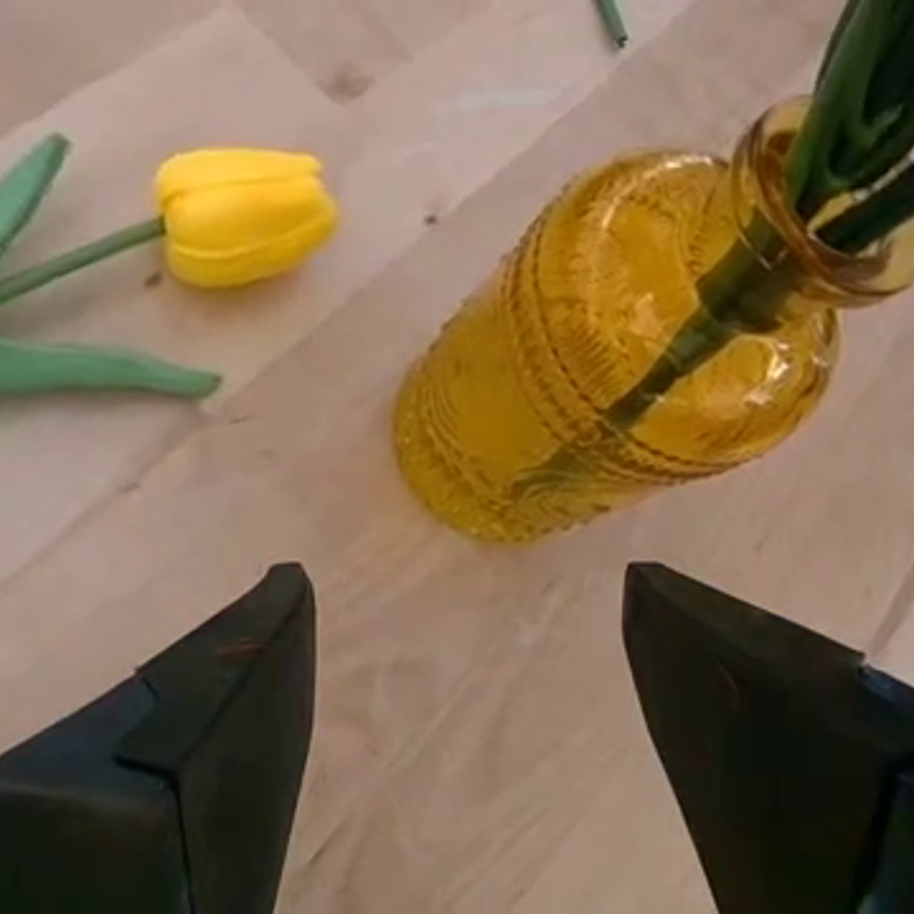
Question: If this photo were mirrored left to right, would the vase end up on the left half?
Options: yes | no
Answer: yes

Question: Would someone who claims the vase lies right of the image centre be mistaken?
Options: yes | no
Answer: no

